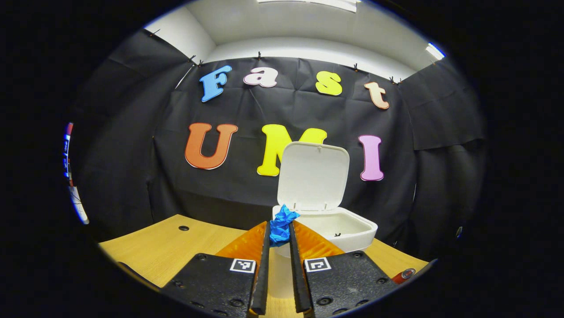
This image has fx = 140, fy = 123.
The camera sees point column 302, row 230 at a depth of 0.121 m.
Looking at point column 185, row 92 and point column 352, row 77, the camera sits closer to point column 185, row 92.
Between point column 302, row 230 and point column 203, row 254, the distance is 0.094 m.
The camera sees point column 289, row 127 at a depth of 0.701 m.
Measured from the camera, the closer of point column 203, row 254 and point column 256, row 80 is point column 203, row 254.
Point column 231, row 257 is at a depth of 0.070 m.
